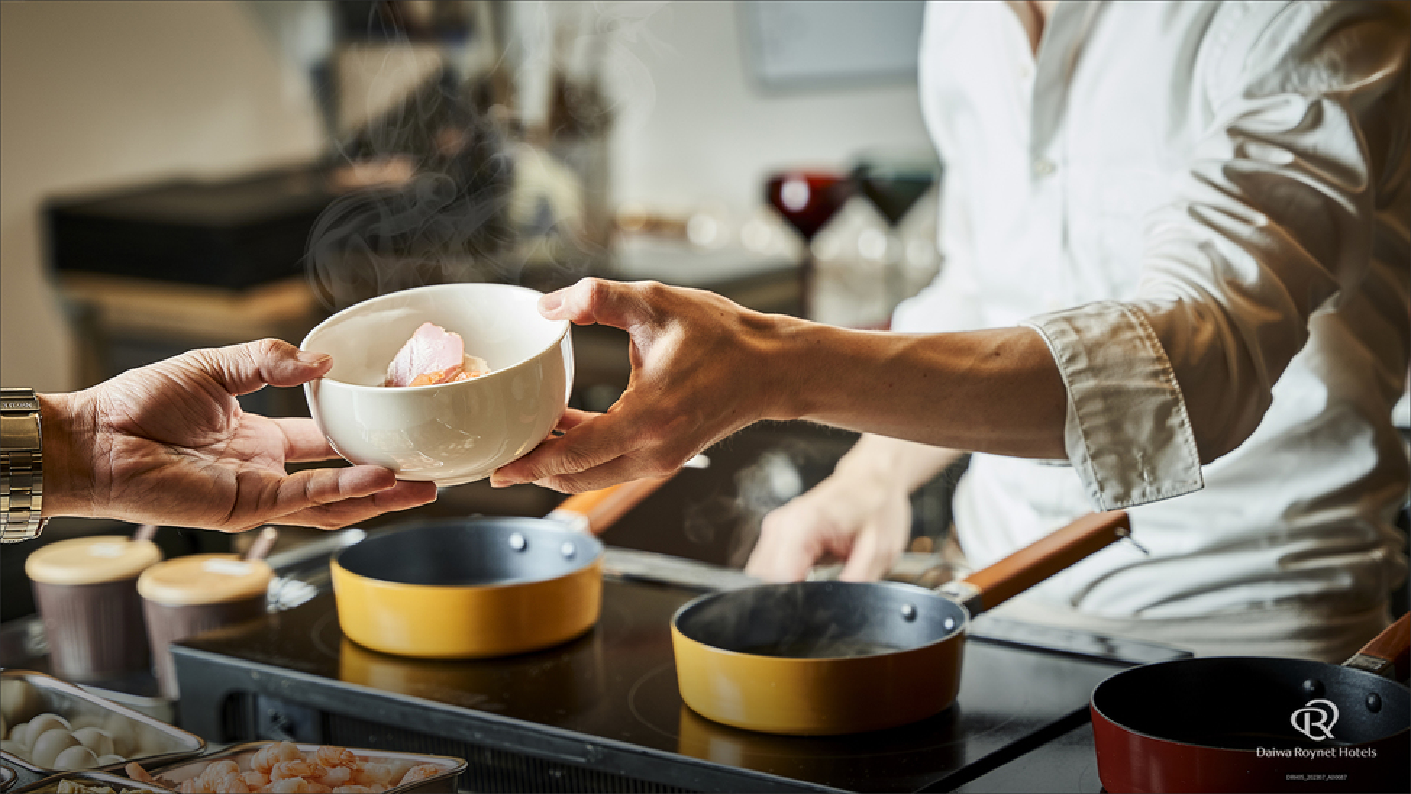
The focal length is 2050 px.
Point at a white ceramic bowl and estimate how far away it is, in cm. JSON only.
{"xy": [442, 409], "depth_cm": 102.6}
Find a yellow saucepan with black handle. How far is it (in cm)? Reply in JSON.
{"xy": [481, 580], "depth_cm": 132.6}
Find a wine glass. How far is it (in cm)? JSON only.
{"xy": [894, 200], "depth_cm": 217.0}
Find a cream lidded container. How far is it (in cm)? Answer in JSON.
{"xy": [93, 604], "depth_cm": 133.6}
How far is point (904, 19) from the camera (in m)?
2.33
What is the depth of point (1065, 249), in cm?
138.6
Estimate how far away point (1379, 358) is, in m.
1.36
